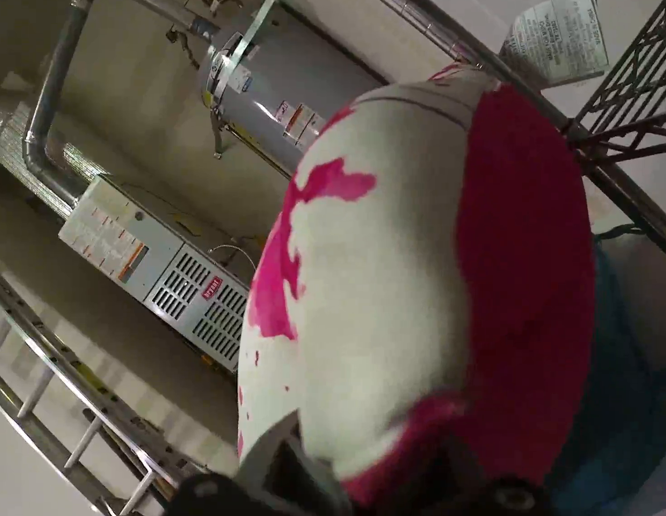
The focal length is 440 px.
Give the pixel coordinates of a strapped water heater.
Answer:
(266, 92)

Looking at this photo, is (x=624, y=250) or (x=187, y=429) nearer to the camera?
(x=624, y=250)

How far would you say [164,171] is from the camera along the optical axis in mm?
2642

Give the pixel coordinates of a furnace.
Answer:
(159, 275)

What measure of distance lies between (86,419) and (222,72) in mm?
1701

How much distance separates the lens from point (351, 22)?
74.53 inches

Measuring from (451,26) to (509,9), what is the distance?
0.975 metres

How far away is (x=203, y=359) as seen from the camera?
7.978 feet

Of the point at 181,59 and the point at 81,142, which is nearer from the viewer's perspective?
the point at 81,142

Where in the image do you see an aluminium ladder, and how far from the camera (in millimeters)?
(33,397), 1744 millimeters

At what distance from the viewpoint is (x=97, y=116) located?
2.622m

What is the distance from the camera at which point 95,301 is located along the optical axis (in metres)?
2.227

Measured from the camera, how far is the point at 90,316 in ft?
6.893

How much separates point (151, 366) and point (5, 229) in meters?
1.082

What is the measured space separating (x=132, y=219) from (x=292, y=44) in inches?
42.68

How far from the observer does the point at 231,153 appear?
2.610 m

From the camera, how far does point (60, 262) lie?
90.48 inches

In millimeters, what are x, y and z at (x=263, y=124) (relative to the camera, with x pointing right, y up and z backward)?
(-332, 637, -2108)

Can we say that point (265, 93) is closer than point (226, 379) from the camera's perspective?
Yes

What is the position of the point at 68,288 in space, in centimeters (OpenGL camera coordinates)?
(-132.9, -14.2, -215.5)
